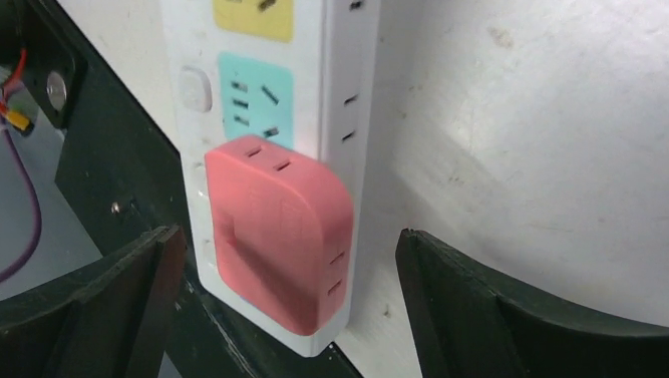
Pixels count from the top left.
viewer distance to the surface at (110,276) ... 0.092 m
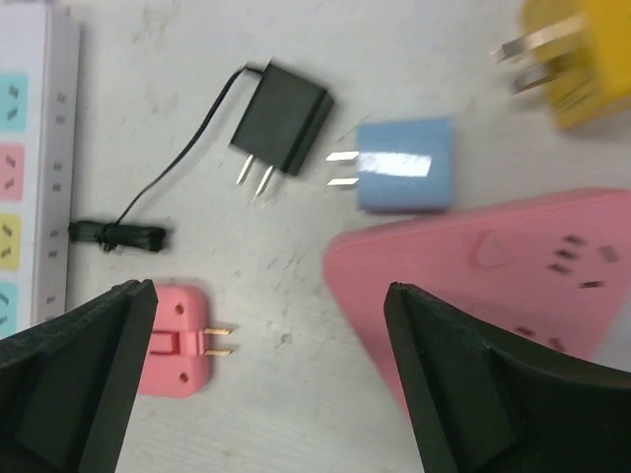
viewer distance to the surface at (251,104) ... 0.215 m
